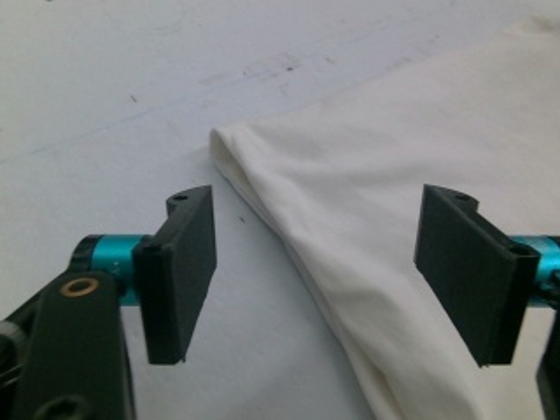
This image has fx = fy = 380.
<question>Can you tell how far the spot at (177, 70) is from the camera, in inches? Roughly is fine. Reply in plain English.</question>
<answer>In camera coordinates, the spot at (177, 70) has a depth of 8 inches.</answer>
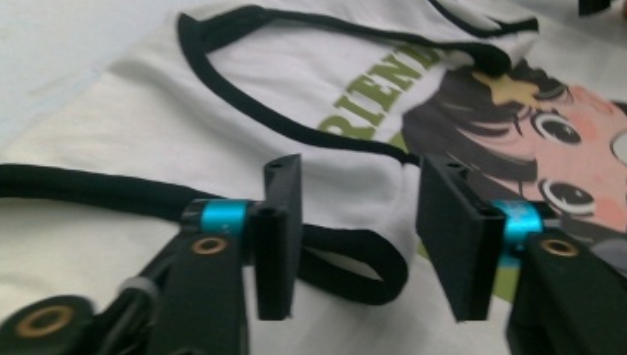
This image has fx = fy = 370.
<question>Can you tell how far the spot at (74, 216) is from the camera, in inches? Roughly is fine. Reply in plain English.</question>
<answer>In camera coordinates, the spot at (74, 216) has a depth of 5 inches.</answer>
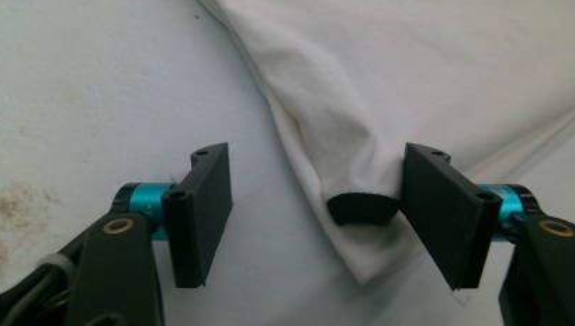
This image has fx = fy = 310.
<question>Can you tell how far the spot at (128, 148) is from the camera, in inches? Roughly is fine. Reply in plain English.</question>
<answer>In camera coordinates, the spot at (128, 148) has a depth of 4 inches.</answer>
